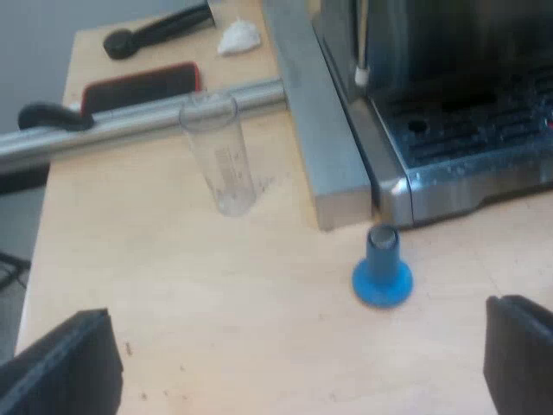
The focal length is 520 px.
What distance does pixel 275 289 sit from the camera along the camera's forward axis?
0.461 metres

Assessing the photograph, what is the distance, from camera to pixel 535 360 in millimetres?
97

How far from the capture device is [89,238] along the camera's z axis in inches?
20.87

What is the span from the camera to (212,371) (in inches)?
16.54

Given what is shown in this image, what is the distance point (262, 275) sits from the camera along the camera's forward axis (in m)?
0.473

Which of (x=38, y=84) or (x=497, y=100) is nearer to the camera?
(x=497, y=100)

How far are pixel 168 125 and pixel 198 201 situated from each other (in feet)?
0.401

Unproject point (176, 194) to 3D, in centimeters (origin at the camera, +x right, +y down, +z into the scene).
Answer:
(-11.3, -2.8, 55.4)

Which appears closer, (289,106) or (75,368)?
(75,368)

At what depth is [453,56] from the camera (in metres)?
0.503

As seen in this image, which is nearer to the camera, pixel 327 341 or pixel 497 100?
pixel 327 341

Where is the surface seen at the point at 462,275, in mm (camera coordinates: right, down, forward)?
(151, 46, 444)

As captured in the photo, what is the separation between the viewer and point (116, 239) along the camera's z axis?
0.524 m

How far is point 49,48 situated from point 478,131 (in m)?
1.116

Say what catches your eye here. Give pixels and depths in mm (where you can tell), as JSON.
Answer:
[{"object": "counter", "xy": [215, 337], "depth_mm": 439}, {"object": "measuring glass", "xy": [220, 160]}, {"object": "tamper", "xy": [382, 275], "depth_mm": 414}]

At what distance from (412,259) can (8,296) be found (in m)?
1.444

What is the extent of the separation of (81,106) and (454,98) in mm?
440

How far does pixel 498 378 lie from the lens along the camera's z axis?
0.368 feet
